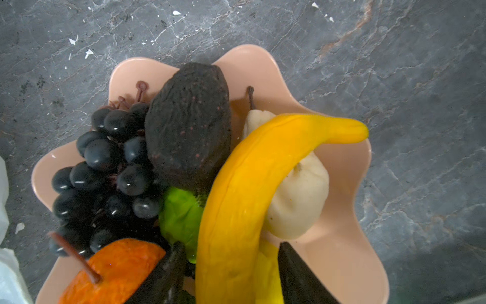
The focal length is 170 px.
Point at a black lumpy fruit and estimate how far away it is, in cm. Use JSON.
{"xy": [188, 118], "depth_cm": 8.7}
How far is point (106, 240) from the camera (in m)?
0.102
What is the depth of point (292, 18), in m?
0.197
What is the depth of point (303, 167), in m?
0.108
